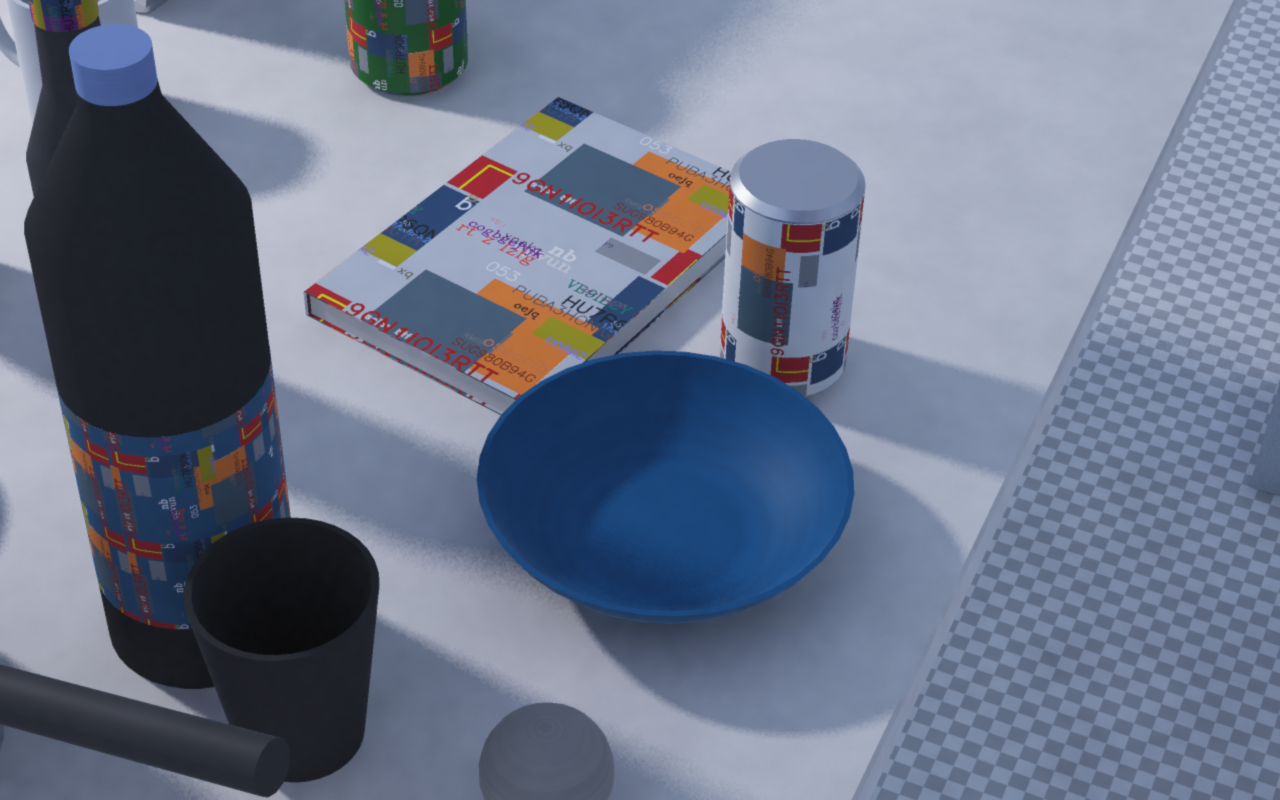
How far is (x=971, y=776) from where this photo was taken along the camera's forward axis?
1.854 meters

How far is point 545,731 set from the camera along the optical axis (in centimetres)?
91.0

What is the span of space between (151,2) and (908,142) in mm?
479

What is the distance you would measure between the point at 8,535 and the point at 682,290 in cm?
37.4

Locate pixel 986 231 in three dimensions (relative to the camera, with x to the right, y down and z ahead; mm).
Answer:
(194, -95, 1251)

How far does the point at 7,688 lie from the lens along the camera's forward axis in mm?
835

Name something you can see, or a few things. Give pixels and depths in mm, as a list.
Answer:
- cup (289, 612): 972 mm
- bottle (153, 346): 860 mm

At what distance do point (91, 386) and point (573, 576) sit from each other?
260 millimetres

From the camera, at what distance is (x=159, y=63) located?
1357 mm

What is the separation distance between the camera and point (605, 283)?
1184 millimetres

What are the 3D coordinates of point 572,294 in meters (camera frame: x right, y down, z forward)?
(-0.036, -0.056, 1.177)

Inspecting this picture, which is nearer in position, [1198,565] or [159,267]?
[159,267]

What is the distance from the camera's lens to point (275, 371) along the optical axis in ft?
3.783

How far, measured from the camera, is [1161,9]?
1424 mm

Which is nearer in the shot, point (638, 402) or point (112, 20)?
point (638, 402)

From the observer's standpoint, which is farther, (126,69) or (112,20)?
(112,20)

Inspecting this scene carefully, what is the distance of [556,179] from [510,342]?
14.1cm

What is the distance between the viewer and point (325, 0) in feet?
4.633
